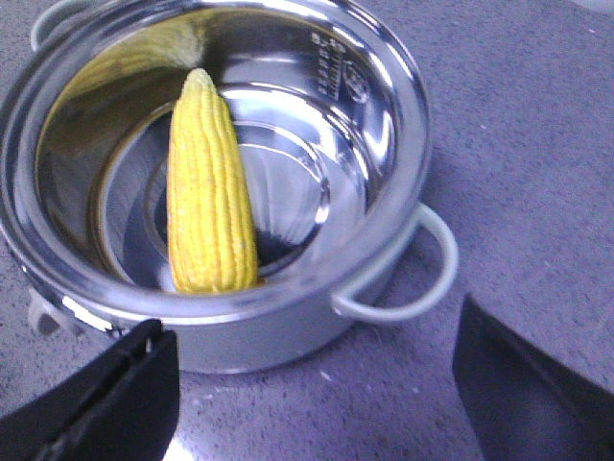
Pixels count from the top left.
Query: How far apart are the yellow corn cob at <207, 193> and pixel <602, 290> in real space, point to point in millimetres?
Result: 300 mm.
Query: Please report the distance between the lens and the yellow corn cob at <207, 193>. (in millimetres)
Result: 285 mm.
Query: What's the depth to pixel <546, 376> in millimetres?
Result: 82 mm.
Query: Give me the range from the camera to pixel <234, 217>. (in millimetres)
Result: 283 mm.
